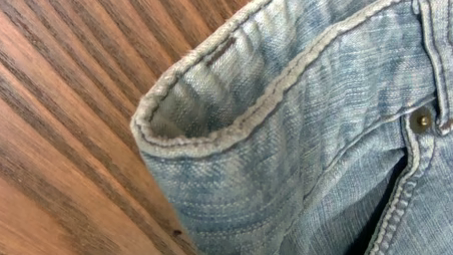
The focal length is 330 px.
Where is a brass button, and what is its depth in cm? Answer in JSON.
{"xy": [420, 116], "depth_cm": 12.8}
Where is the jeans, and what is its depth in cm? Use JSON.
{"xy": [343, 132], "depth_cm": 12.1}
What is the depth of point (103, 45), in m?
0.10
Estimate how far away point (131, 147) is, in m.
0.11
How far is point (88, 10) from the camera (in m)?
0.10
